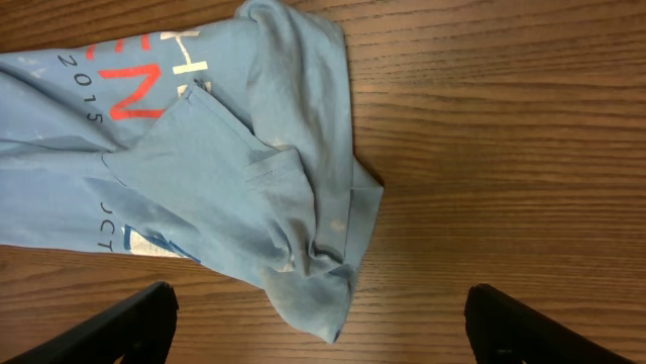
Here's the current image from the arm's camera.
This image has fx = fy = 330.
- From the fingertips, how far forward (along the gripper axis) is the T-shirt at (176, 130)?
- Looks like 0.164 m.
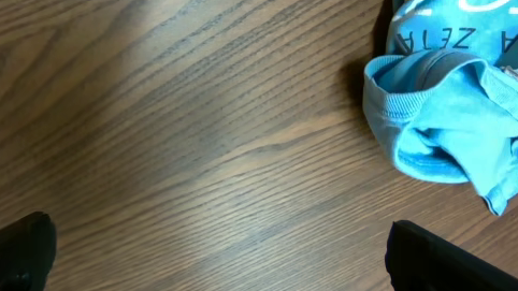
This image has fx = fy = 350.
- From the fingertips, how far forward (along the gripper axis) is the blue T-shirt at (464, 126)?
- Looks like 0.135 m.
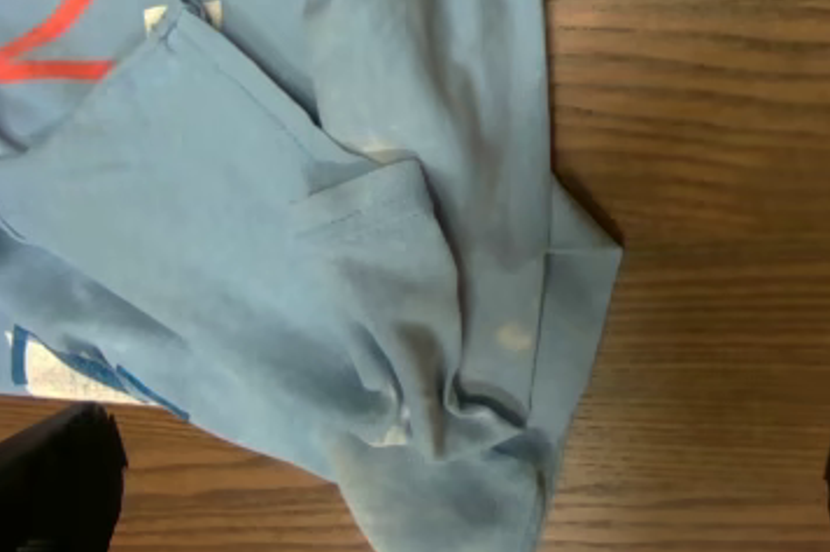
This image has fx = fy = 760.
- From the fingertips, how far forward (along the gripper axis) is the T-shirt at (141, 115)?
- Looks like 0.153 m.
